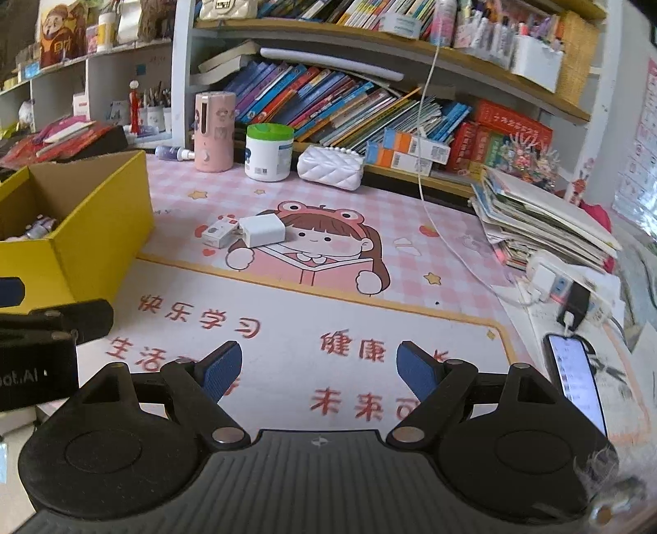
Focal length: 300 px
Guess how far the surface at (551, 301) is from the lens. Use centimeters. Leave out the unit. 38.6
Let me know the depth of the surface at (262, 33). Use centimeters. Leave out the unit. 57.2
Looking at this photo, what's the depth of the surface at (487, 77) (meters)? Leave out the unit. 0.540
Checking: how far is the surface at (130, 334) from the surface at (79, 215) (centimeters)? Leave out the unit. 12.8
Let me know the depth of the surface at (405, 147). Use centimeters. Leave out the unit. 61.2
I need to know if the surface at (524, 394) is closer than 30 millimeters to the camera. No.
